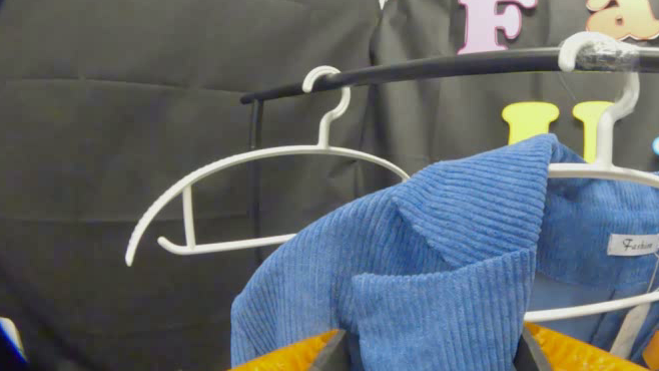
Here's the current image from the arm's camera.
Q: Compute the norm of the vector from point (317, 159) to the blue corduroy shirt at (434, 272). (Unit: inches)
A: 37.6 in
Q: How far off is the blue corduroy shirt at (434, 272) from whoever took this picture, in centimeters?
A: 13.4 cm
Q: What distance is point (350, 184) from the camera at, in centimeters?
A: 113.2 cm
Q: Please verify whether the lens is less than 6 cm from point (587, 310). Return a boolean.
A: false
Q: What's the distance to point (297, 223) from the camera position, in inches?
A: 41.0 in
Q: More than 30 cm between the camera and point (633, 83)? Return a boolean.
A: false
